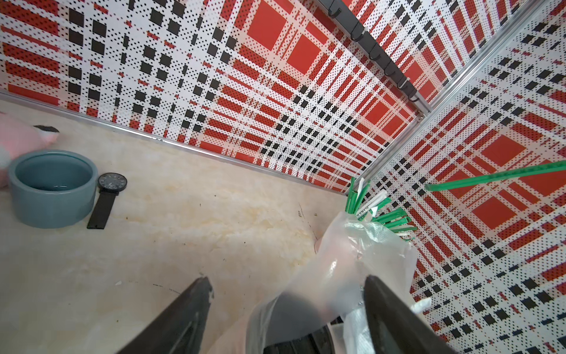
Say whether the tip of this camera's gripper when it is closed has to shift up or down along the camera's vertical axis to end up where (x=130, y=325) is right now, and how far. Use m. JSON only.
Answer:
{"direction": "down", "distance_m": 0.129}

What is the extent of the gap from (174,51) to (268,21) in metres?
0.218

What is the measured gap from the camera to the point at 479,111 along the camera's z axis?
65.9 centimetres

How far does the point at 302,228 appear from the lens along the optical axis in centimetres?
57.9

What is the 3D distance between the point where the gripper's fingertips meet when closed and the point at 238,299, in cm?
30.5

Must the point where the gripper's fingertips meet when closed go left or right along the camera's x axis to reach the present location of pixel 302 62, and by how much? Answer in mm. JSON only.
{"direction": "right", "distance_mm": 43}

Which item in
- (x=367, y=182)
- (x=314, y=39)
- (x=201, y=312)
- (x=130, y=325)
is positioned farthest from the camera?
(x=367, y=182)

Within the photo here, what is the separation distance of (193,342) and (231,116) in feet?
1.839

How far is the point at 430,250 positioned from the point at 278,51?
769mm

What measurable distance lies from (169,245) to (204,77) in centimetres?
37.0

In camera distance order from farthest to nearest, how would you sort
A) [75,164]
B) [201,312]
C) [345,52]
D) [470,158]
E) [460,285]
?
[470,158]
[460,285]
[345,52]
[75,164]
[201,312]

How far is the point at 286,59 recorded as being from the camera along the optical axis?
51.6cm

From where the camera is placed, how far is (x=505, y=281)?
542 millimetres

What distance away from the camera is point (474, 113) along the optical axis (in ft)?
2.194

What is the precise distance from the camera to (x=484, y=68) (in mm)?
672

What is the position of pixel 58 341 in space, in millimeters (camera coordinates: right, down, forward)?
(-246, 168, 213)

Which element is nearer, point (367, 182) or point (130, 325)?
point (130, 325)

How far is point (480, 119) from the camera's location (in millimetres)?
653

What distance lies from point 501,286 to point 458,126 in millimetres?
475

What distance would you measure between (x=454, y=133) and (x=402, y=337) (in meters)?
0.866

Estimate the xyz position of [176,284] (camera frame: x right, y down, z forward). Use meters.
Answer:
(-0.171, 0.160, 0.310)

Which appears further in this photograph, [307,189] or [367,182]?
[367,182]

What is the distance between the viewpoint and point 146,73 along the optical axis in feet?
1.466

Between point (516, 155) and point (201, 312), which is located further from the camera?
point (516, 155)

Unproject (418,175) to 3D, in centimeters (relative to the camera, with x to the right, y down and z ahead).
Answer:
(51.2, 0.1, 76.9)

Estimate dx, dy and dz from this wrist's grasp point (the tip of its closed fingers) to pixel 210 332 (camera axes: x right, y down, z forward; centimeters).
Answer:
(-11.2, 16.6, 19.8)

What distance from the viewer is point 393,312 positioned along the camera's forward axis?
71mm
